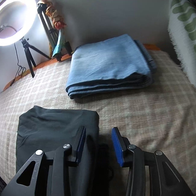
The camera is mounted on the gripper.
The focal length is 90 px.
In camera coordinates, the dark grey-green pants at 57,128 has a depth of 15.7 cm.
Between point 114,173 and the beige checked bed cover at 149,120, the object deeper in the scene is the beige checked bed cover at 149,120.
Measured from the camera, point 68,113 is 17.0 cm away.
